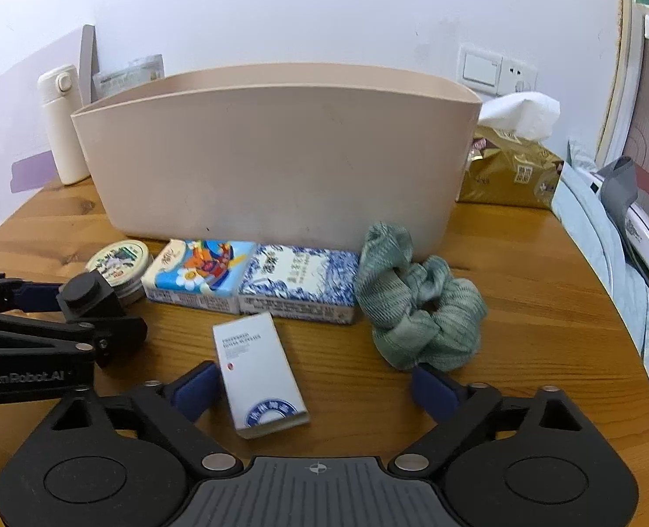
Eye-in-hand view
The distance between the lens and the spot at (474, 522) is 3.6 cm.
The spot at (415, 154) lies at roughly 15.9 cm from the camera.
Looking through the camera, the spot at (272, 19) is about 49.3 cm away.
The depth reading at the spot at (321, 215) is 19.2 cm.
